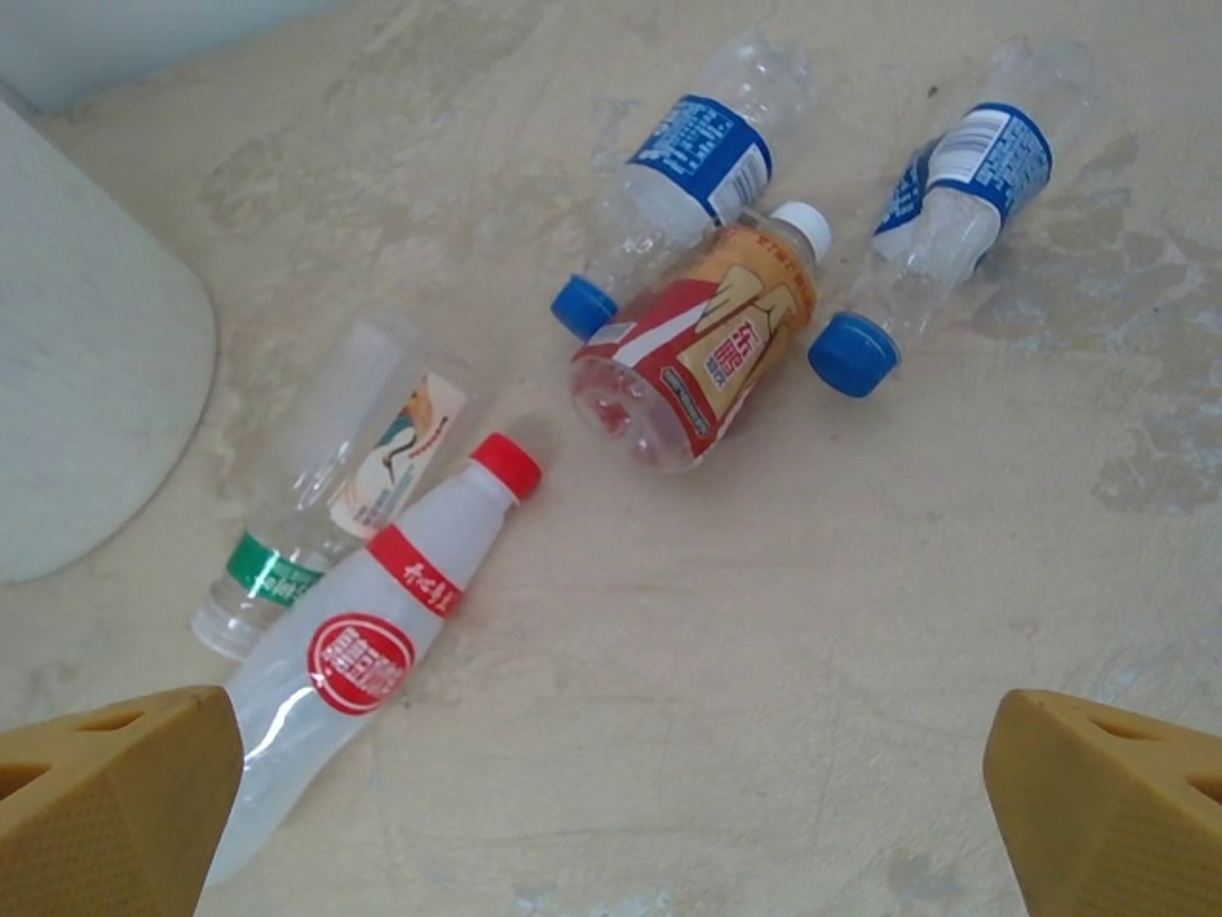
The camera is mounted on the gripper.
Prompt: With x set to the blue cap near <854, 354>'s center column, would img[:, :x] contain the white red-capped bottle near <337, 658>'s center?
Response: Yes

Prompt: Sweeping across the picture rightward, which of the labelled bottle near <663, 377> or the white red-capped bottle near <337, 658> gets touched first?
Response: The white red-capped bottle

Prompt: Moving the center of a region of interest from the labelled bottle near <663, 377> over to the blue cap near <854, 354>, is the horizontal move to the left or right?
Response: Right

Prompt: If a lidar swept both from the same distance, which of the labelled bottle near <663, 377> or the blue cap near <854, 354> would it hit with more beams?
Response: The labelled bottle

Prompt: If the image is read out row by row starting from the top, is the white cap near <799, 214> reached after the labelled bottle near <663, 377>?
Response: No

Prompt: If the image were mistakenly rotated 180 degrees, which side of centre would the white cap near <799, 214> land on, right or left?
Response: Left

